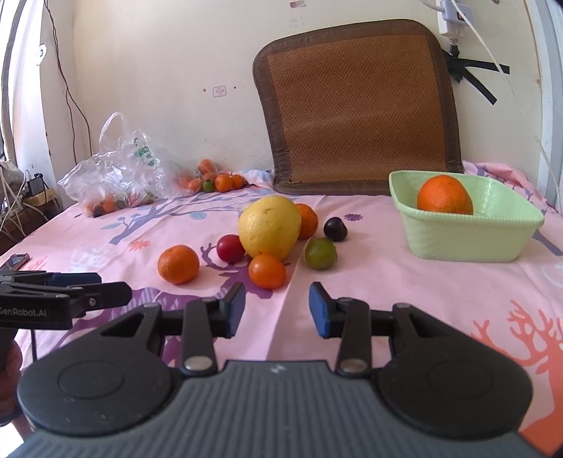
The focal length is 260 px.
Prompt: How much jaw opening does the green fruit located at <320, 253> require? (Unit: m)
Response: 0.030 meters

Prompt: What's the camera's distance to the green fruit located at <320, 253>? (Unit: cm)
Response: 22.7 centimeters

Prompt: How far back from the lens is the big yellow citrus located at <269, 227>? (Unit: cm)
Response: 22.4 centimeters

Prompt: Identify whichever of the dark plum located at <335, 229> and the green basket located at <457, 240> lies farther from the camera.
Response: the dark plum

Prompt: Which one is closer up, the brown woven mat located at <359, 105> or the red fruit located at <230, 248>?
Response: the red fruit

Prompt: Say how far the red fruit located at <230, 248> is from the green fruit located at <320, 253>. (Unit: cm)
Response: 8.8 centimeters

